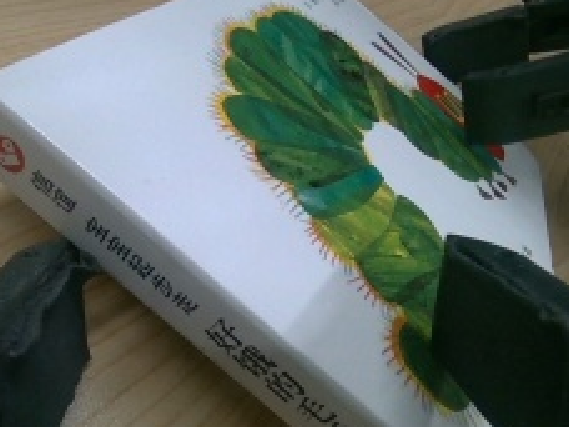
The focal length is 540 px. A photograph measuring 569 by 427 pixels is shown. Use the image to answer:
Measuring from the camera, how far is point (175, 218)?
8.3 centimetres

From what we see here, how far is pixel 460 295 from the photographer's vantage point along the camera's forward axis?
9.1 centimetres

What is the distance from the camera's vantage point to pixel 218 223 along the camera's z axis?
8.8 centimetres

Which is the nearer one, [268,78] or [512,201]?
[268,78]

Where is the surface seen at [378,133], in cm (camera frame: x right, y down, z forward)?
(2.5, -2.2, 15.5)

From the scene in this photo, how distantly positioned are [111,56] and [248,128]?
0.029m

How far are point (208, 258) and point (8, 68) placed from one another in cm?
4.4

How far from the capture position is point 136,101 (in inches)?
3.70

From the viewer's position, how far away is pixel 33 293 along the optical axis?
7.0cm

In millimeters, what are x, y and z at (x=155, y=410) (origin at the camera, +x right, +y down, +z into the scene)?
(-25, 38, 101)

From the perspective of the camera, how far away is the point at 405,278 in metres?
0.110

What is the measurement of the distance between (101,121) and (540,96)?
0.144m

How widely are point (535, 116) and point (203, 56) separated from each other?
0.115 meters

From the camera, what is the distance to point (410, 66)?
0.689 feet

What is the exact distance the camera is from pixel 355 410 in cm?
8.4

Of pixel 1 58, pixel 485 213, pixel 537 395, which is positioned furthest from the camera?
pixel 485 213

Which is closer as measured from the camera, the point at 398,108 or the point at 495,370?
the point at 495,370

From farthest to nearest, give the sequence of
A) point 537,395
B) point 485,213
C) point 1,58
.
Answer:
point 485,213
point 1,58
point 537,395

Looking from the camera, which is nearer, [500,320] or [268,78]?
[500,320]

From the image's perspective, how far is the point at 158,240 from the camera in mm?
80

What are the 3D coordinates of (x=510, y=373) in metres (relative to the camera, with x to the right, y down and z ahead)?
(0.031, 0.023, 0.080)

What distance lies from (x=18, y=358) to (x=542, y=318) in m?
0.066

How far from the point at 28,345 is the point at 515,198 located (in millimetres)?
167
